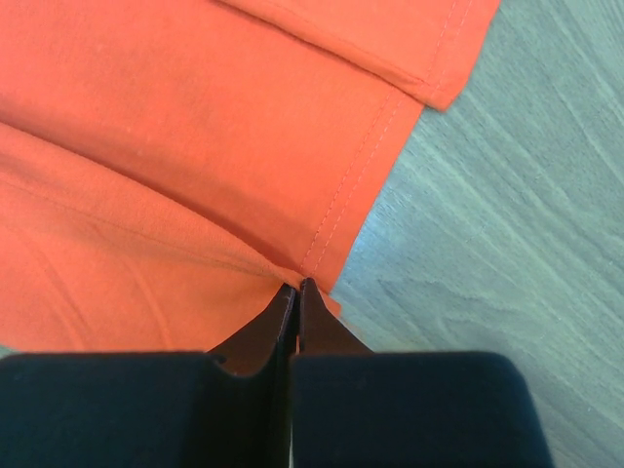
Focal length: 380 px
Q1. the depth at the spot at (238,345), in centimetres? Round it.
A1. Estimated at 8 centimetres.

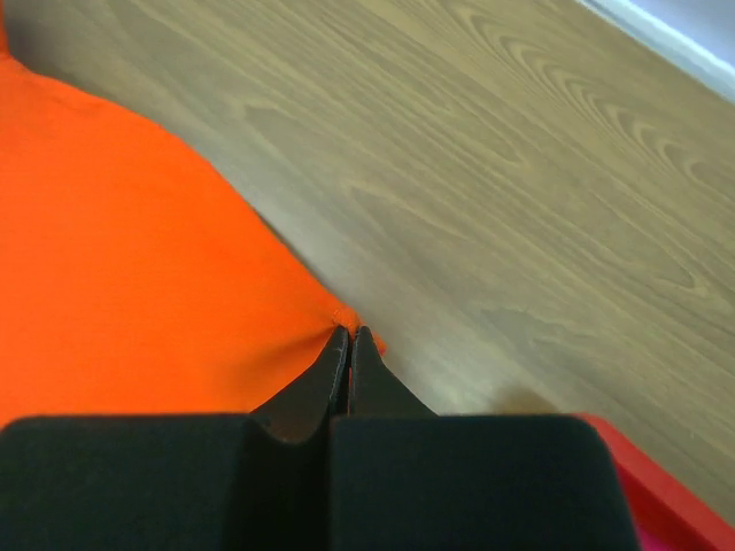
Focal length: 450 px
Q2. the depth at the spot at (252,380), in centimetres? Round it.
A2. Estimated at 29 centimetres.

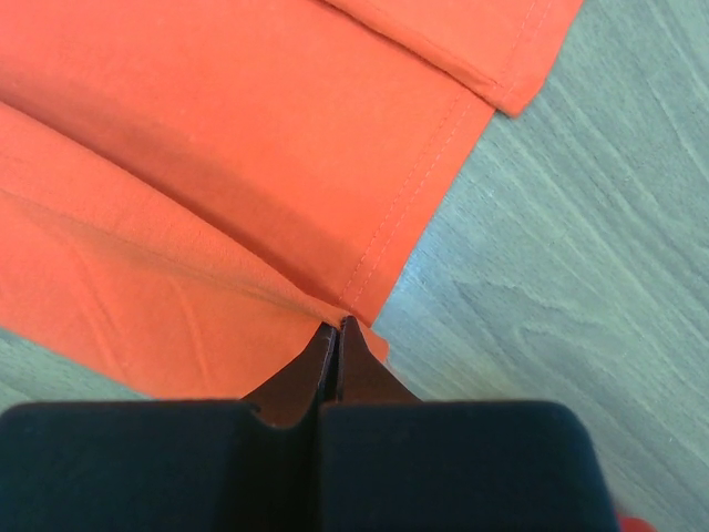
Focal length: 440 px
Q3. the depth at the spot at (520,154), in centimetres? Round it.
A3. Estimated at 18 centimetres.

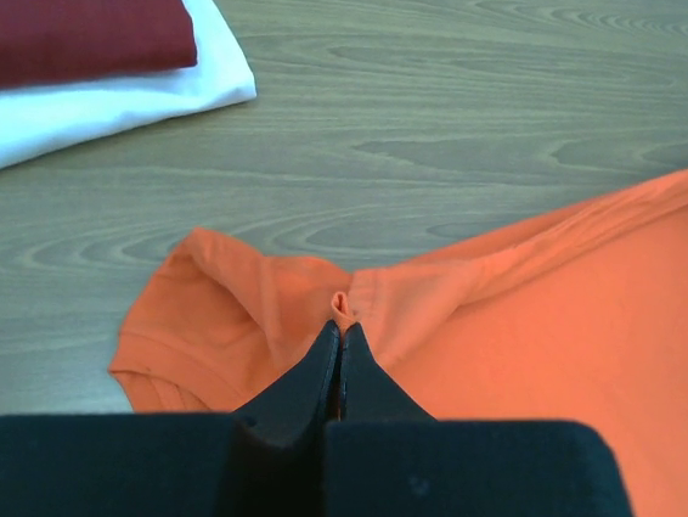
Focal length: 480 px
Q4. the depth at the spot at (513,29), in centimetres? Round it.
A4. Estimated at 48 centimetres.

